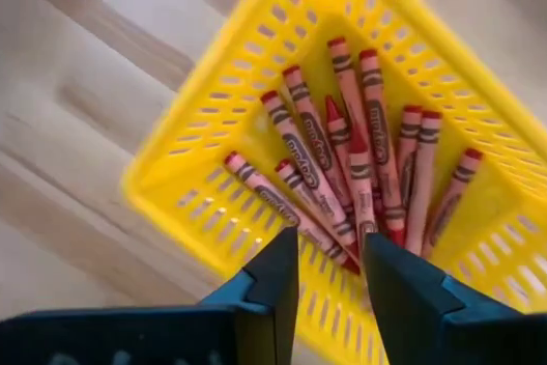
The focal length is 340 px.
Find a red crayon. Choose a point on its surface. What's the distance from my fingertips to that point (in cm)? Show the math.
Where the fingertips would meet: at (341, 245), depth: about 10.9 cm
Red crayon: at (323, 151), depth: about 15.4 cm
Ahead = object depth - fingertip depth = 15.4 - 10.9 = 4.5 cm
Right of the fingertips: about -0.4 cm
Down from the fingertips: about -3.5 cm
Straight-line distance = sqrt(ahead^2 + right^2 + down^2) = sqrt(4.5^2 + (-0.4)^2 + (-3.5)^2) = 5.7 cm
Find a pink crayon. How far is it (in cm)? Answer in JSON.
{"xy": [470, 161], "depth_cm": 15.0}
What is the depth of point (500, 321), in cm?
4.5
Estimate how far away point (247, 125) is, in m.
0.16
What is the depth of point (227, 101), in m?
0.13
